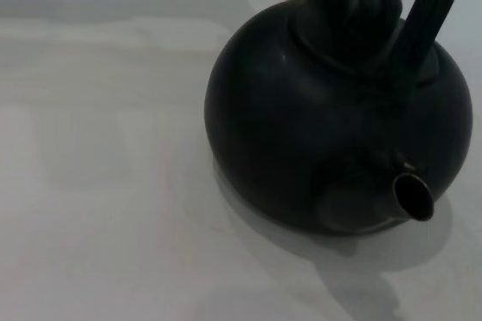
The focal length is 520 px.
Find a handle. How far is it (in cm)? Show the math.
Pixel: (414, 43)
Endpoints: (399, 35), (429, 50)
Span in pixels = √((429 − 399)² + (50 − 35)²) = 34 px
True span ≈ 1.3 cm
Depth = focal length × true span ÷ span in pixels = 520 × 1.3 ÷ 34 = 19.9 cm
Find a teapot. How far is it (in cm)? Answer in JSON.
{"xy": [338, 105], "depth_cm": 21.2}
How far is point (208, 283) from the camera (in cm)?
24.0
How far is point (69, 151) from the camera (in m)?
0.28
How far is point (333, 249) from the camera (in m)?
0.27
